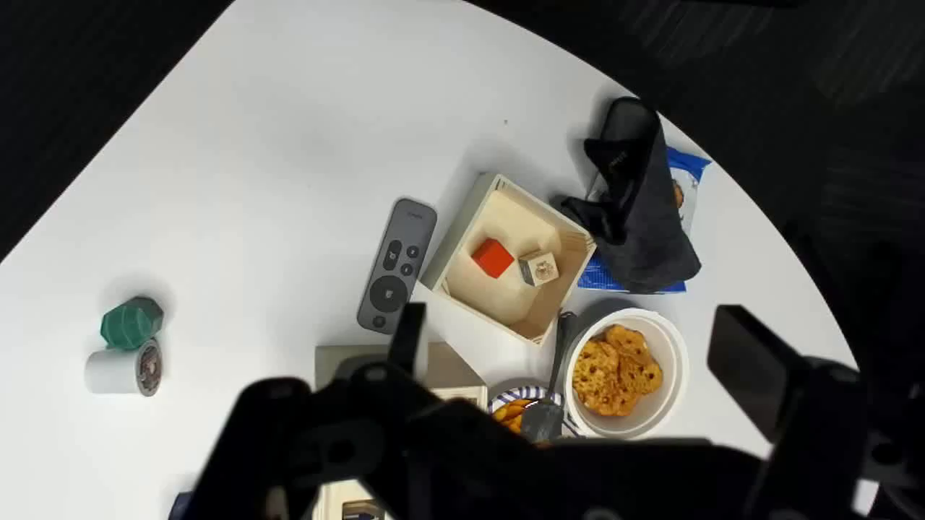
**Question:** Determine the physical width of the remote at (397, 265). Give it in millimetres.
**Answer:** roughly 45 millimetres

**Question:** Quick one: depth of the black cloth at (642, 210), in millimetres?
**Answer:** roughly 556 millimetres

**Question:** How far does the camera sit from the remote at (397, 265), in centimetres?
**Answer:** roughly 54.9 centimetres

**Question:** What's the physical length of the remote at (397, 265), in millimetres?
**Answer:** roughly 141 millimetres

